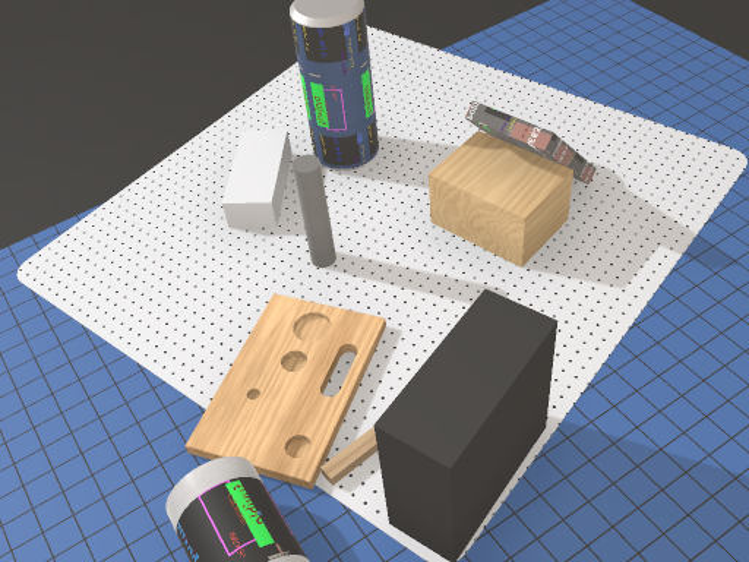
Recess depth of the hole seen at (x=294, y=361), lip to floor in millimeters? 6
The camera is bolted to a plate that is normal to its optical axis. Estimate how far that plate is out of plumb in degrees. 47
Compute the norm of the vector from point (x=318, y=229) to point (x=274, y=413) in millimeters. 134
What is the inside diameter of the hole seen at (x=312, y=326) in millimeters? 25
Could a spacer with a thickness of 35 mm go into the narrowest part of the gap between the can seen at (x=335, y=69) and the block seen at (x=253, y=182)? No
